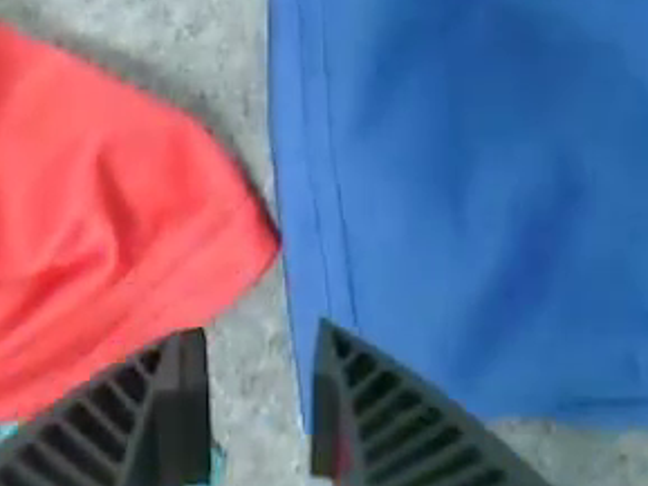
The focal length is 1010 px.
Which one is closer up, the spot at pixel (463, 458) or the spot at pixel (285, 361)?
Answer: spot at pixel (463, 458)
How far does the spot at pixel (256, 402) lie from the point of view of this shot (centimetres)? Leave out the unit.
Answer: 29.2
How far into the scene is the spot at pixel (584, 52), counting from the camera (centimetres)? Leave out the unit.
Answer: 28.5
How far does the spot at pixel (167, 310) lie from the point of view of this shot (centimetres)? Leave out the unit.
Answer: 28.0
